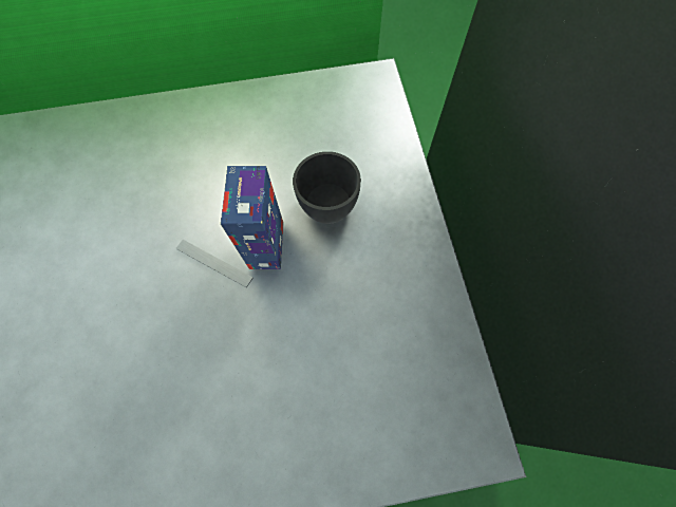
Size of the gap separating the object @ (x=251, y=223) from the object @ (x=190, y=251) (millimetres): 8
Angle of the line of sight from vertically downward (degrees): 22
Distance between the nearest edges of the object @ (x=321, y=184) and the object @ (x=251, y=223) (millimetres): 29
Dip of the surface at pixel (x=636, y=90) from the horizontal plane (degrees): 90
